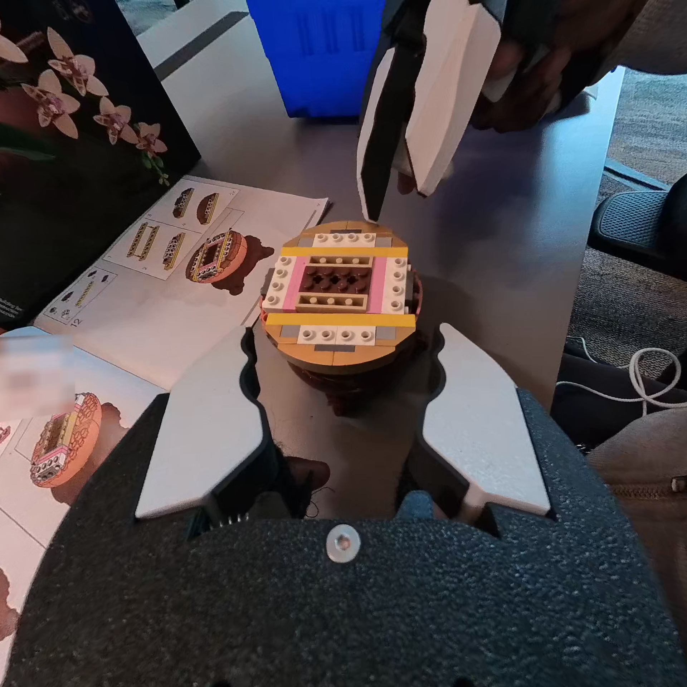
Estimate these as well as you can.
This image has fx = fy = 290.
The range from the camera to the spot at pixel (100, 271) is 25.3 centimeters.
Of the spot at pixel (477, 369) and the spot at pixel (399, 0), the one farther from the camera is the spot at pixel (399, 0).
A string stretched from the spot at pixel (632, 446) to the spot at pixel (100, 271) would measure 41.5 centimeters.
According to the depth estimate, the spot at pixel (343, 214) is 24.6 centimeters from the camera.
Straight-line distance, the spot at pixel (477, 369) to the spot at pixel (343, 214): 19.8 centimeters.
